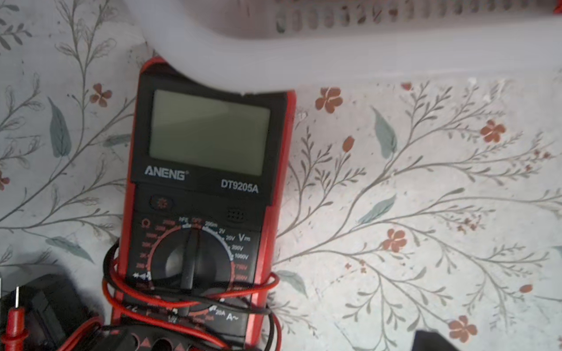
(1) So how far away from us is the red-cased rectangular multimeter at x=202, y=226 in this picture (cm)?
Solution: approximately 16.1 cm
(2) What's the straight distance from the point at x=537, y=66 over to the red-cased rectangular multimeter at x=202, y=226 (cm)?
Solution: approximately 14.7 cm
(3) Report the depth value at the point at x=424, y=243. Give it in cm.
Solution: approximately 19.8 cm
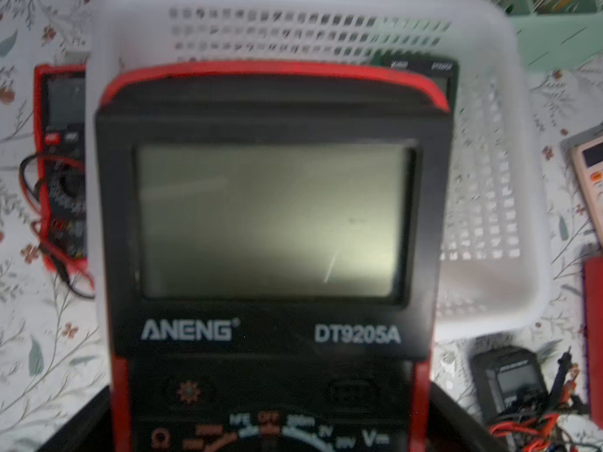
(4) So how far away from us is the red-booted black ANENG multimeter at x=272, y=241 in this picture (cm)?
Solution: approximately 6.1 cm
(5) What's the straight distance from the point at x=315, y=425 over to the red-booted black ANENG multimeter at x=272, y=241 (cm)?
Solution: approximately 4.0 cm
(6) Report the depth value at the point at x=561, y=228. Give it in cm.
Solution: approximately 41.1 cm
